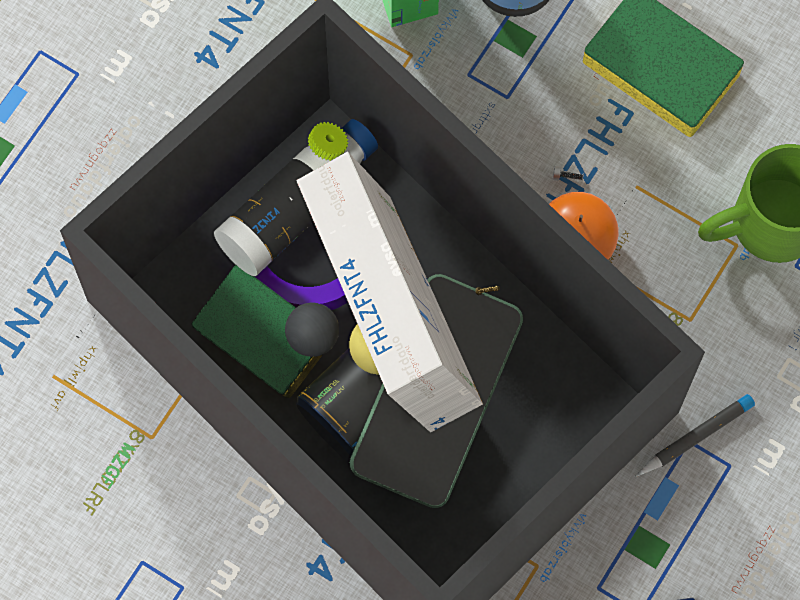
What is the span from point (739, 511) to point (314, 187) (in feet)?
1.366

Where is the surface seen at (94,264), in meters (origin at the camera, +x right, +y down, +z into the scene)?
(-0.214, -0.025, 1.776)

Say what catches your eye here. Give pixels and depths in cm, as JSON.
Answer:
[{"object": "ball", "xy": [312, 329], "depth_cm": 183.9}, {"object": "phone", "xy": [445, 449], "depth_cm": 183.2}]

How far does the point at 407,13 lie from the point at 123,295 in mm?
373

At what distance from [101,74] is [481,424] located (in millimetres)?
413

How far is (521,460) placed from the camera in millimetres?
1907

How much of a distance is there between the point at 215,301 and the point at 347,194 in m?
0.191

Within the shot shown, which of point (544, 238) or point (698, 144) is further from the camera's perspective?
point (698, 144)

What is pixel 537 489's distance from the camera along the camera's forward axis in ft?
6.235

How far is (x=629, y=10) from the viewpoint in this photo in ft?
6.525

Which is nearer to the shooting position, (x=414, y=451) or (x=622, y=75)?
(x=414, y=451)

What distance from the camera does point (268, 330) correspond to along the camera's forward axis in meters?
1.885

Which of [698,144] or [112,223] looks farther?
[698,144]

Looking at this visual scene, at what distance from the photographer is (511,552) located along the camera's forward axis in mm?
1765

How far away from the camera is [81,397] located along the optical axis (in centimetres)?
192.3

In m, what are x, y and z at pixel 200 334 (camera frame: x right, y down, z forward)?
(-0.153, 0.026, 1.935)

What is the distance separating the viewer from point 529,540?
1.794 metres

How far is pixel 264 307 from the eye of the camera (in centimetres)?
188.8
